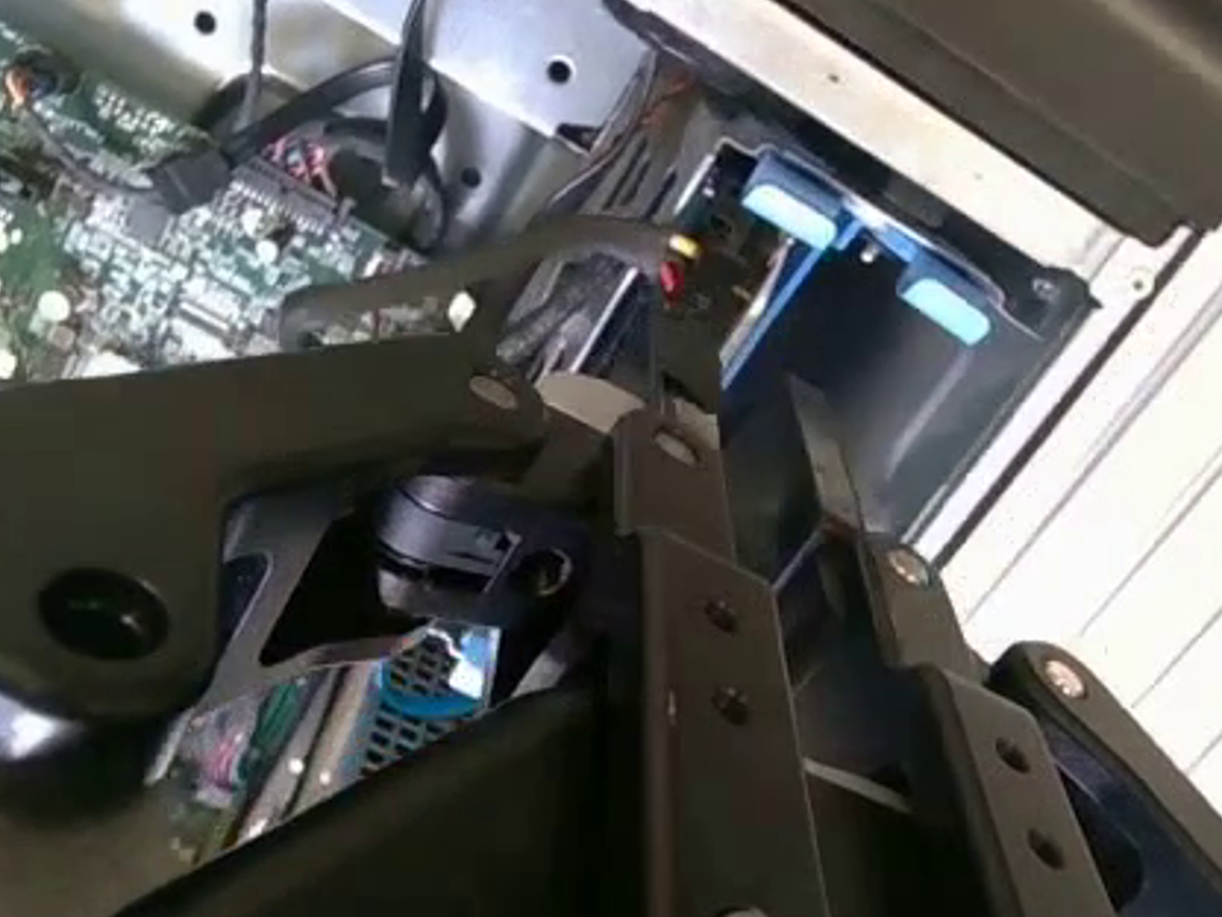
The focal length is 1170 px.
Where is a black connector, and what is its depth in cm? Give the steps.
Location: (186, 177)
Edge pixels: (152, 189), (233, 173)
Apparent size = √((233 − 152)² + (189 − 173)²) = 83 px
Actual size ≈ 2.0 cm
Depth = focal length × actual size / apparent size = 1170 × 2.0 / 83 = 28.2 cm
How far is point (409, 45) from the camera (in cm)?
23.2
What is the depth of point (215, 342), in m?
0.341
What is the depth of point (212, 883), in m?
0.062
